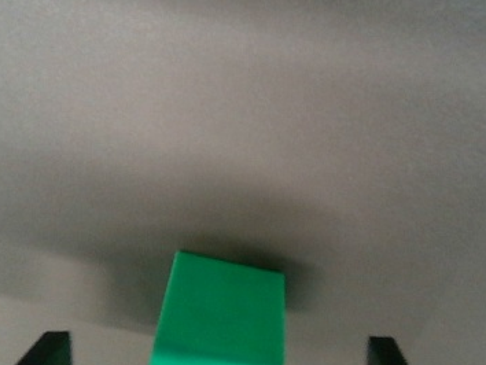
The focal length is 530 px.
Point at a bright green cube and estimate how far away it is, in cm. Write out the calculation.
Position in the image: (217, 345)
Edge pixels: (156, 332), (284, 360)
Size in the image = sqrt((284 - 156)**2 + (360 - 332)**2) = 131 px
Real size ~ 3.3 cm
Distance = focal length * real size / size in the image = 530 * 3.3 / 131 = 13.4 cm
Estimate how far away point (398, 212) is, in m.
0.143
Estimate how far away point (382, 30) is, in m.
0.118
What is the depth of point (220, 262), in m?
0.157
